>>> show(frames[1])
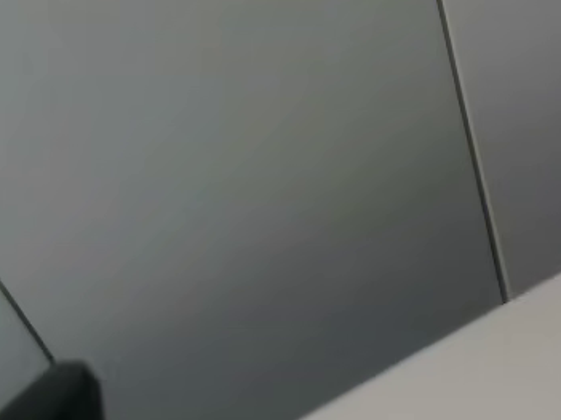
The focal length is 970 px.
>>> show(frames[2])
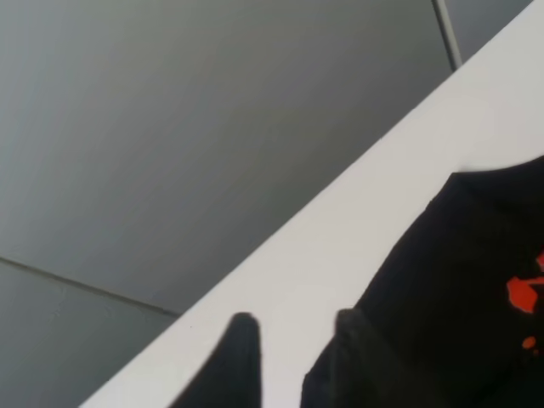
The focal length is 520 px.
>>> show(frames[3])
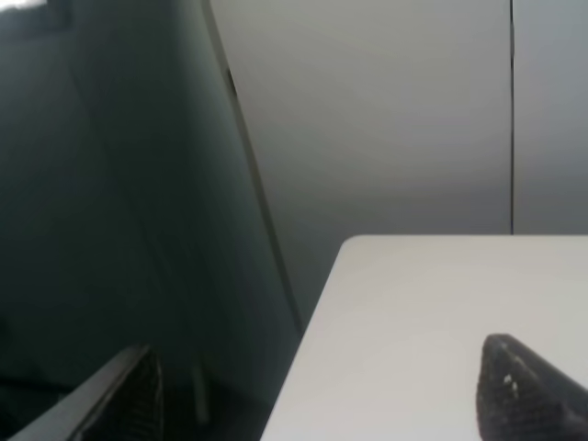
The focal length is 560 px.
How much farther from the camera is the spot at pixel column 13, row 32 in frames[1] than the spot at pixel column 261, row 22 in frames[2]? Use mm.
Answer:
254 mm.
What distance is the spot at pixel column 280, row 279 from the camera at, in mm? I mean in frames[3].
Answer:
1149 mm.
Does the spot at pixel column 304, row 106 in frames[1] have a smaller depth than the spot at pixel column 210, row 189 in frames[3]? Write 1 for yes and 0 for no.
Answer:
1
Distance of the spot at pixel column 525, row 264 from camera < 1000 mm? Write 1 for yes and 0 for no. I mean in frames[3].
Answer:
1
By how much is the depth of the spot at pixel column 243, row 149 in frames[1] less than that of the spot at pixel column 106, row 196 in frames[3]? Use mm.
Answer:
218 mm.
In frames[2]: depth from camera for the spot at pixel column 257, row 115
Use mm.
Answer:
448 mm.
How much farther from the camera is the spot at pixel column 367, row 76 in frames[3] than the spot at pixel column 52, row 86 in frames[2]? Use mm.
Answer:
528 mm.
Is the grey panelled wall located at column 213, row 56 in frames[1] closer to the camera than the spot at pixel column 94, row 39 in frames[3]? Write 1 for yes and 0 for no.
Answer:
1
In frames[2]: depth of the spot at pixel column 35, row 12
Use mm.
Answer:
302 mm.
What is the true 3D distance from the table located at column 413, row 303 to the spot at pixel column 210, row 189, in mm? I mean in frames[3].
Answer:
465 mm.
